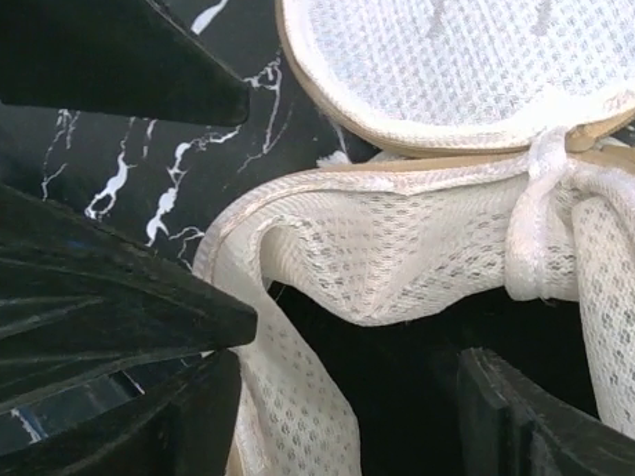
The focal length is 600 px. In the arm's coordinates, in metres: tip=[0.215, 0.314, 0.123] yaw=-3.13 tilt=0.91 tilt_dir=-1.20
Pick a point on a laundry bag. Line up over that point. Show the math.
Laundry bag: at (483, 58)
Where the gripper would land: (435, 330)
Offset right in the picture ≈ 0.019 m
Offset up in the picture ≈ 0.093 m
Picture right, in the arm's axes = (cos(yaw), sin(yaw)) = (cos(-3.13), sin(-3.13)) = (-1.000, -0.012)
Picture up, in the arm's axes = (-sin(yaw), cos(yaw)) = (0.012, -1.000)
Move = offset right × picture right + offset up × picture up = 0.019 × (-1.000, -0.012) + 0.093 × (0.012, -1.000) = (-0.018, -0.093) m
Goal = tip + move = (0.215, 0.314) + (-0.018, -0.093) = (0.197, 0.221) m
Distance to move = √((-0.018)² + (-0.093)²) = 0.095 m
Lined up before moving (within 0.02 m)? 0.095 ≥ 0.02, so no
